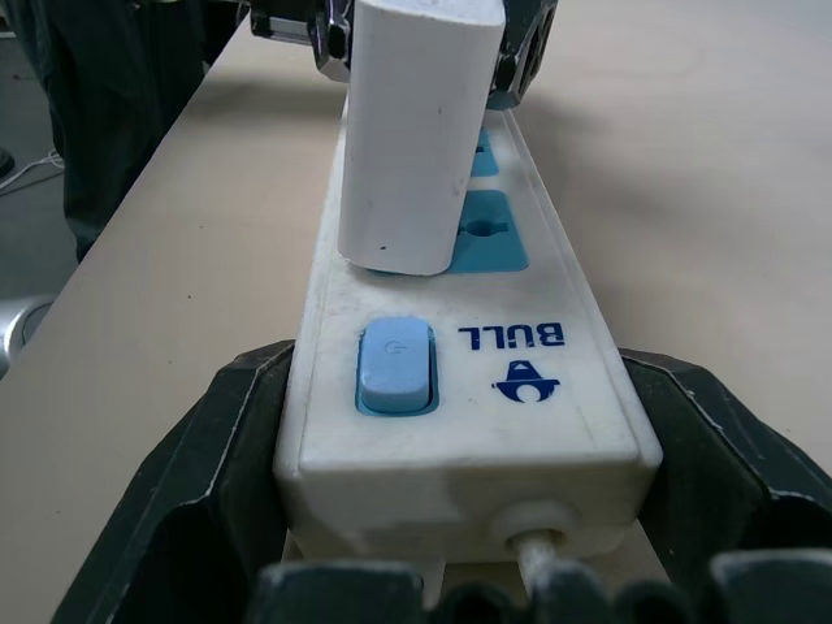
**What's the z-distance of the blue switch at [394, 364] from the camera in mm? Just the number.**
76

**Not the length, the width: how wide is the blue switch at [394, 364] in mm? Just the number.**
10

